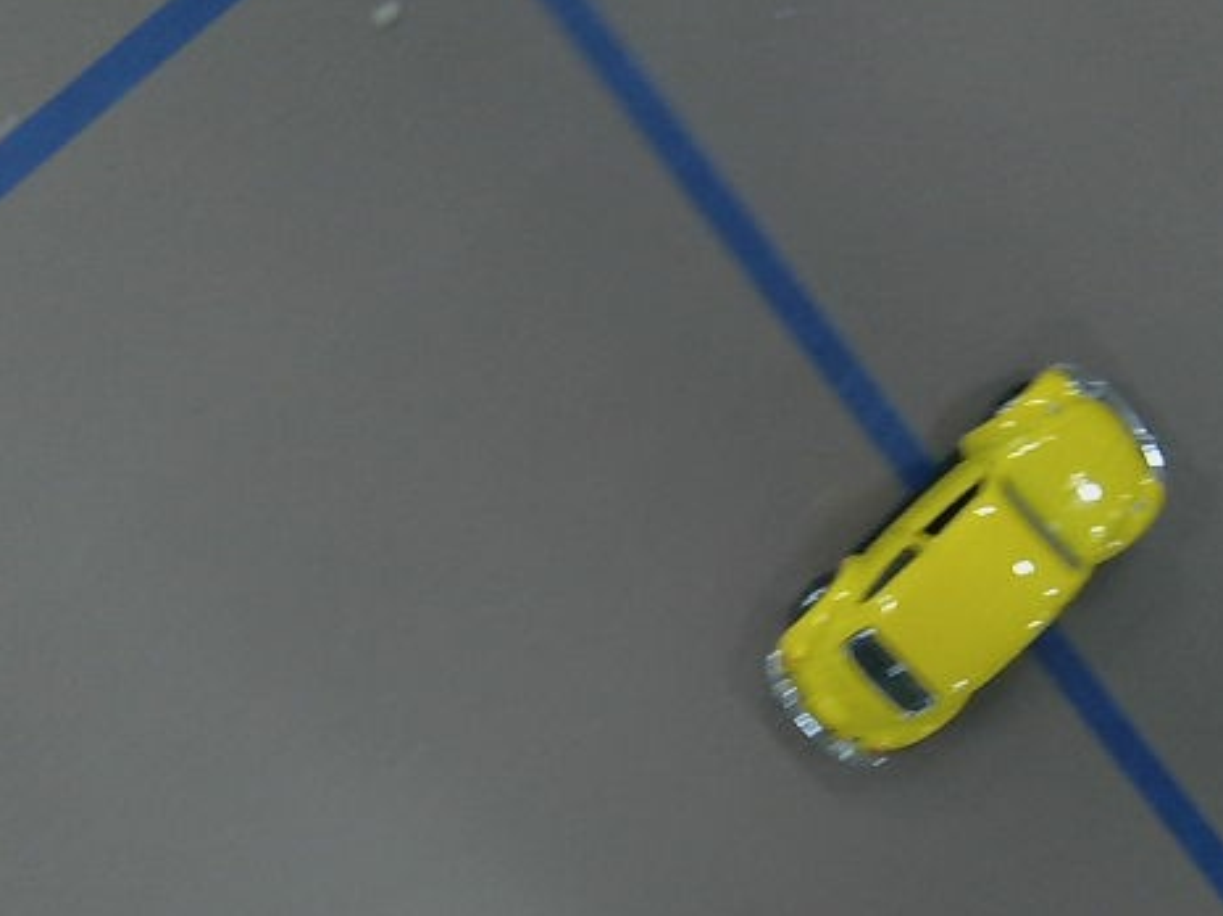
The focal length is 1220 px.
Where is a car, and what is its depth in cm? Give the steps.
Position in the image: (1048, 490)
Opposite edges: (905, 505), (1033, 638)
Span in the image = √((1033 − 905)² + (638 − 505)²) = 185 px
Actual span ≈ 4.6 cm
Distance from the camera = focal length × actual span / span in the image = 1220 × 4.6 / 185 = 30.3 cm
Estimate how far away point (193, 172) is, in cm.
29.8
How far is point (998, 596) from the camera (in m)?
0.302
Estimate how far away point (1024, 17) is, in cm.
31.3
